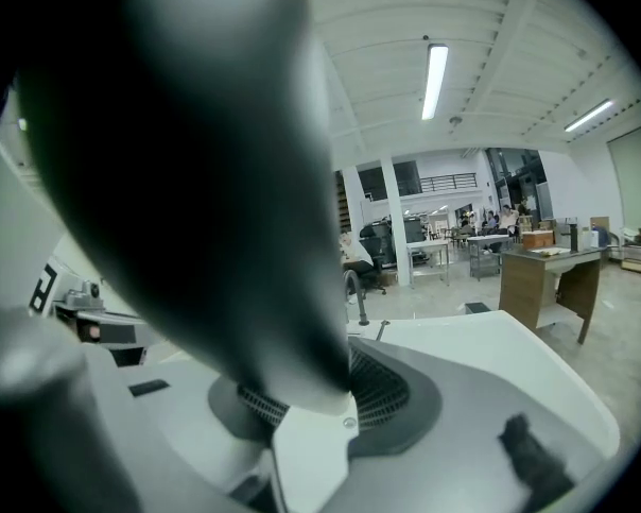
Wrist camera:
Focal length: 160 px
**the depth at the point at x=335, y=125?**
2.27 m

**Is the point at x=394, y=308 at a shallower depth than the point at x=399, y=260? Write 1 for yes and 0 for no.**
1

**Taking the point at x=376, y=300 as the reference, how far behind it is the point at x=396, y=280 in depth?**
0.62 m

**What's the distance from my viewpoint to the point at x=426, y=146?**
2.52 m

